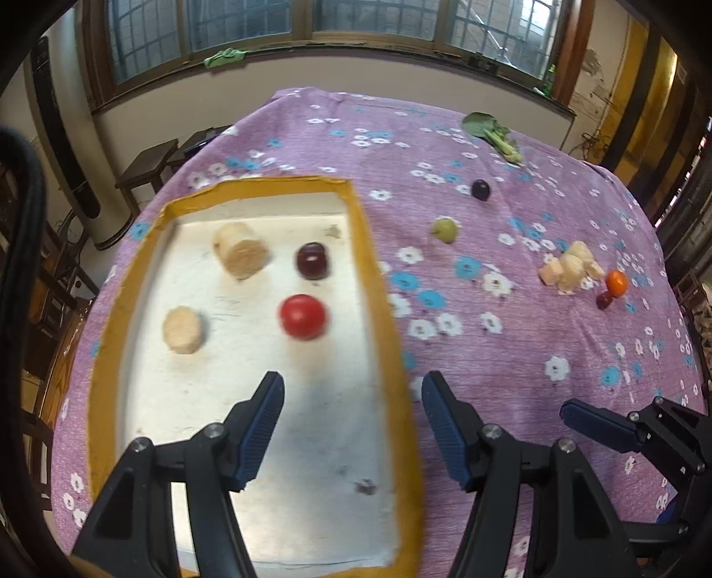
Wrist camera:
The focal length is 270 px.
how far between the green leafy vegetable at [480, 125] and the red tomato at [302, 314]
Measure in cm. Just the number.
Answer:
55.5
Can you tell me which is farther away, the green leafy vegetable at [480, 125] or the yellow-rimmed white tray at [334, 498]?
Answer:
green leafy vegetable
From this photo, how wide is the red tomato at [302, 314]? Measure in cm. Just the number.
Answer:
3.0
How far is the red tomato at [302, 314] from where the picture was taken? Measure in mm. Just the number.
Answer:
171
